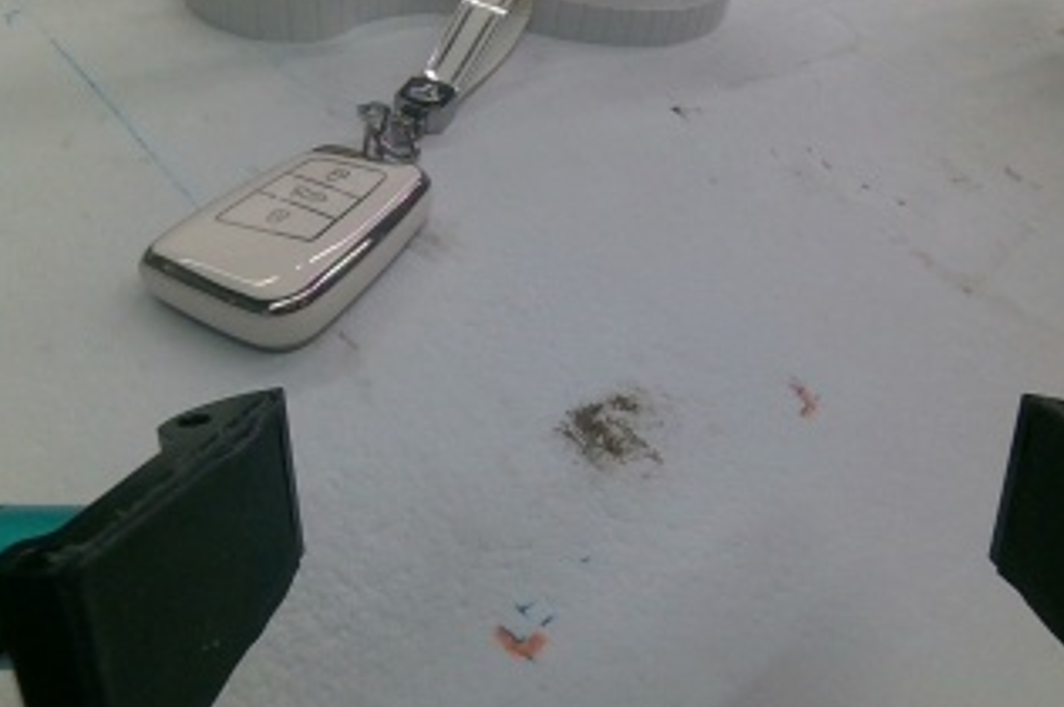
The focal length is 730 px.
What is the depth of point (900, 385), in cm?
20.4
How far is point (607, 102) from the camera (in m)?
0.270
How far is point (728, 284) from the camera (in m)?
0.216
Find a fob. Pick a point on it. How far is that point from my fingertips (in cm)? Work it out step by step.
Where the fingertips would meet: at (635, 428), depth: about 11.4 cm
Fob: at (260, 267), depth: about 16.0 cm
Forward = object depth - fingertip depth = 16.0 - 11.4 = 4.6 cm
Right of the fingertips: about -7.8 cm
Down from the fingertips: about -3.2 cm
Straight-line distance = sqrt(forward^2 + right^2 + down^2) = sqrt(4.6^2 + (-7.8)^2 + (-3.2)^2) = 9.6 cm
